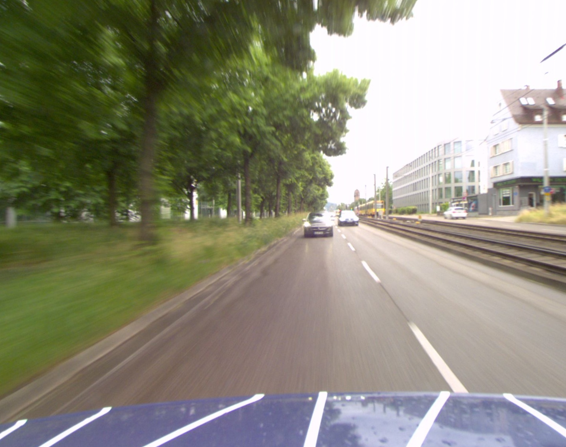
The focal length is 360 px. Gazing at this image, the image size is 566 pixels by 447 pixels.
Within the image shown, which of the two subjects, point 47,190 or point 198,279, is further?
point 47,190

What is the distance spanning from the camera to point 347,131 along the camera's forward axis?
16984 mm

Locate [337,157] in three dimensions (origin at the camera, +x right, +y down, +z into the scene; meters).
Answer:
(2.96, -3.45, 18.43)

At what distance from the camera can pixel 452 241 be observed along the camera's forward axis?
1622 centimetres

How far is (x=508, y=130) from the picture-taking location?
147 feet

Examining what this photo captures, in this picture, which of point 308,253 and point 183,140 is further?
point 183,140

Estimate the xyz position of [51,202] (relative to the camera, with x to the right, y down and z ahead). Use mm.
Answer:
(-16199, -1550, 27912)

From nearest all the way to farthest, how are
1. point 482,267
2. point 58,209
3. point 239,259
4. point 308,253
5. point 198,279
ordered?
point 198,279 < point 482,267 < point 239,259 < point 308,253 < point 58,209

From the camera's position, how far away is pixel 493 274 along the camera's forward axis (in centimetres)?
831

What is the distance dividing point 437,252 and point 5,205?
103ft

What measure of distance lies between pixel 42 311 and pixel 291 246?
13240 mm

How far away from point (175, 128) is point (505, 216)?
39409mm

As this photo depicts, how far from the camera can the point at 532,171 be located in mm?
41959

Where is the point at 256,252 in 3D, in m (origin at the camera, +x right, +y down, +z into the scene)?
(-0.82, 1.01, 12.81)

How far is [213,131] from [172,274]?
414 inches

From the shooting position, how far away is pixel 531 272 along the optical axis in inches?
324

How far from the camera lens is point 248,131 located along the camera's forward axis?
1540cm

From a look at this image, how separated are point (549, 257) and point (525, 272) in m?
2.41

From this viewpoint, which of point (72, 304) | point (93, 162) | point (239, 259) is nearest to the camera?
point (72, 304)

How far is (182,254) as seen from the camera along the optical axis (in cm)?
772

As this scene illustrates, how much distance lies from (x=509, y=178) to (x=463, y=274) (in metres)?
45.5

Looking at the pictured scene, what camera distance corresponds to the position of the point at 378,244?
53.1 ft

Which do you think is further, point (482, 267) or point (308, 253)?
point (308, 253)
